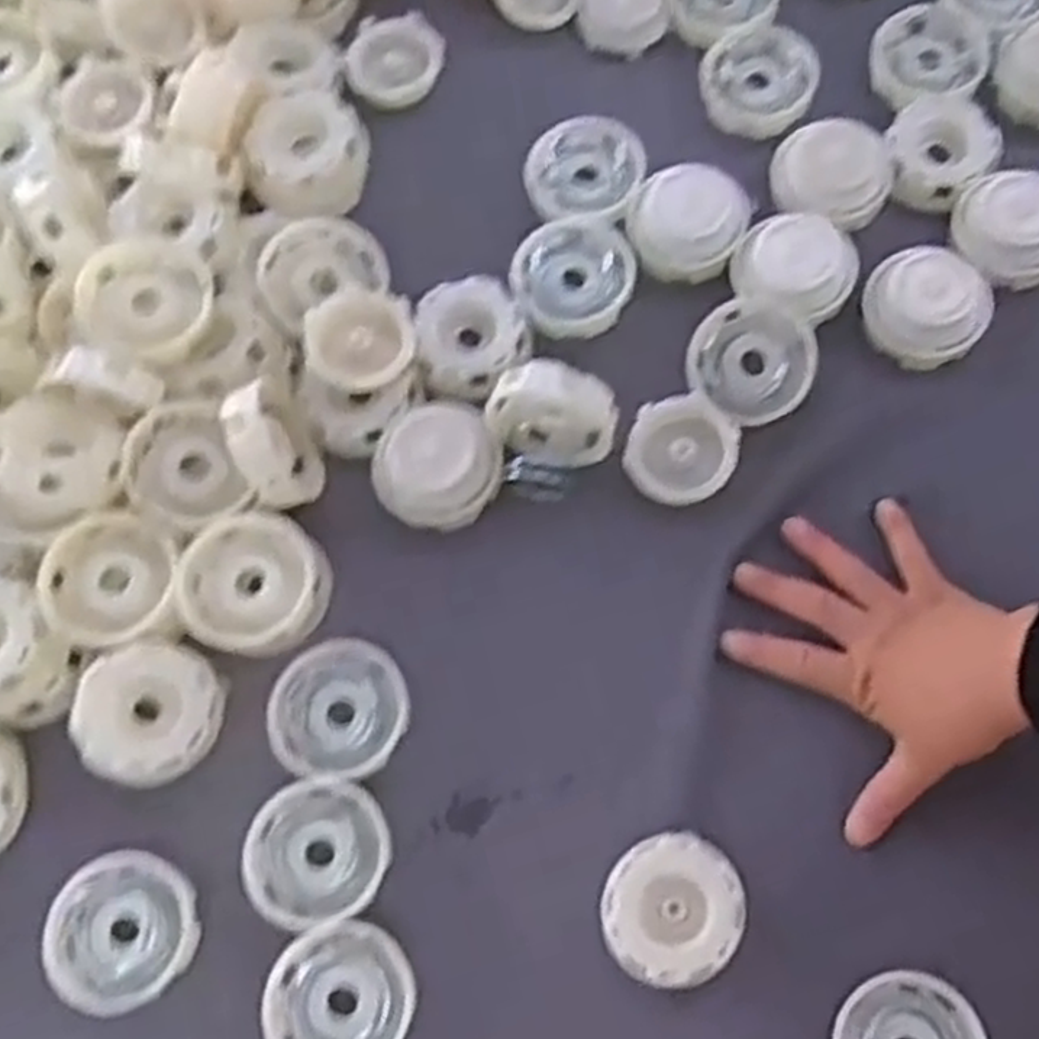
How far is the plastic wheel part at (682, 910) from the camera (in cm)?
48.6
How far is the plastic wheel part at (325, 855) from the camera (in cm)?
50.0
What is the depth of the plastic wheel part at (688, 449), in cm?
54.4
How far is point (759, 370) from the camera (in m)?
0.544
